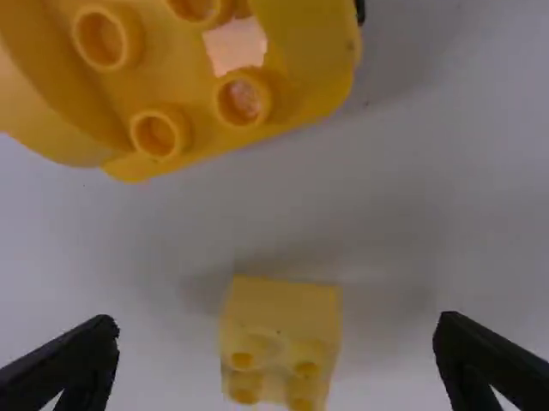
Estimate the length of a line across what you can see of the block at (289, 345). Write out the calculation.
Physical span ≈ 3.1 cm
Endpoints: (219, 337), (339, 351)
Span in the image = √((339 − 219)² + (351 − 337)²) = 121 px
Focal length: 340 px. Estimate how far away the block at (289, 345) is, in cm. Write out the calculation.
Distance from the camera = focal length × physical span ÷ span in the image = 340 × 3.1 ÷ 121 = 8.7 cm
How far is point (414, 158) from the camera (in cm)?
7.7
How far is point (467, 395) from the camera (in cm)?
8.0
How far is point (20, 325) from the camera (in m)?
0.131
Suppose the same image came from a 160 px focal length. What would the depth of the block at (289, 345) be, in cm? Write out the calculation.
Distance from the camera = focal length × physical span ÷ span in the image = 160 × 3.1 ÷ 121 = 4.1 cm
